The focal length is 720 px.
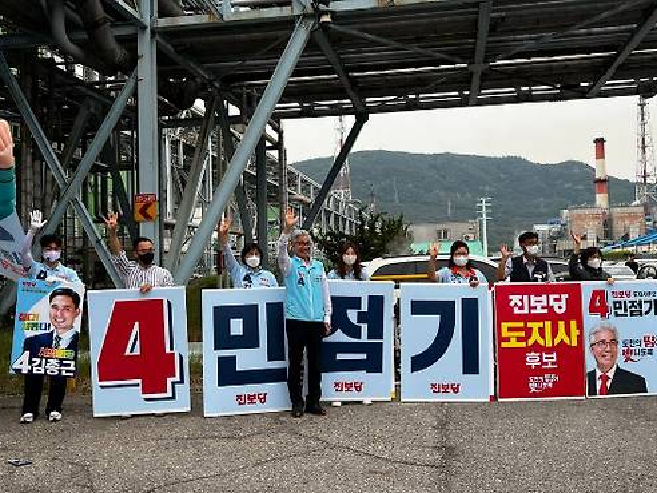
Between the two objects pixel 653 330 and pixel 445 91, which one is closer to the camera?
pixel 653 330

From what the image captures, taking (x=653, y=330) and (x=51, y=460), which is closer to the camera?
(x=51, y=460)

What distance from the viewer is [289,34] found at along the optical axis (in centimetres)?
1241

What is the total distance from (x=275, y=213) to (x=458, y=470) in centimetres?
5513

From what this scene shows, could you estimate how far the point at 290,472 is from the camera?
4.96 metres

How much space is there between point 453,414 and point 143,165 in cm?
669

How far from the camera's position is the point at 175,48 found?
511 inches

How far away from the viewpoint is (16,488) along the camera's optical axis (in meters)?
4.67

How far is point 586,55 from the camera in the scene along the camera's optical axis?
14998mm

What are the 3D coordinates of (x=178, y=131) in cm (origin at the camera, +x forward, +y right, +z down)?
(3960, -823, -629)

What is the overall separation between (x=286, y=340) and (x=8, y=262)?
9.76 feet

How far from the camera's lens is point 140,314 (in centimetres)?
692

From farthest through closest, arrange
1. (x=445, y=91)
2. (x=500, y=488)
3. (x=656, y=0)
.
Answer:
1. (x=445, y=91)
2. (x=656, y=0)
3. (x=500, y=488)

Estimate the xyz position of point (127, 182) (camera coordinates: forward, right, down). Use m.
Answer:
(27.90, -7.76, -2.48)

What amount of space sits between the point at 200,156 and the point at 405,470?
35.5 ft

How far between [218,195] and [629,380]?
21.1 ft

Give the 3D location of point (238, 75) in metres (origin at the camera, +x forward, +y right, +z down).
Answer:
(16.06, -2.00, -3.79)

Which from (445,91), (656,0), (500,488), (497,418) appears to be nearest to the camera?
(500,488)

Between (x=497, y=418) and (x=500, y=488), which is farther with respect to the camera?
(x=497, y=418)

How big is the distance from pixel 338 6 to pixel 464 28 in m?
2.56

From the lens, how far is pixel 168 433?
6.09m

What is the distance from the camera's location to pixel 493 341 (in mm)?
7304

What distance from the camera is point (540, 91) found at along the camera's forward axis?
1713 cm
